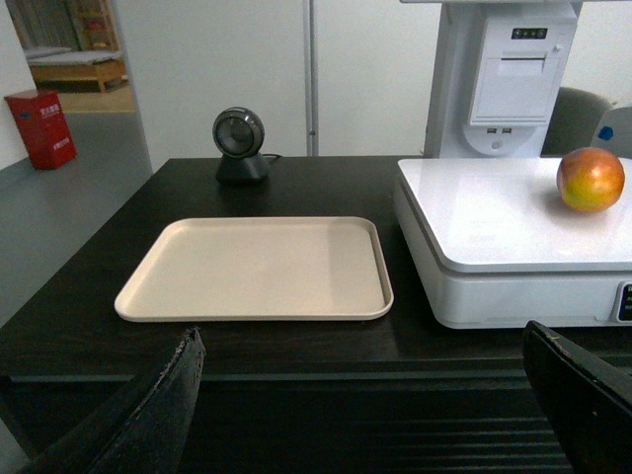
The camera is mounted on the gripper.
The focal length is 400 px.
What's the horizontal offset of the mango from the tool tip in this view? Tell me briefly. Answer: 0.262 meters right, more or less.
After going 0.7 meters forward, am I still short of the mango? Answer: Nope
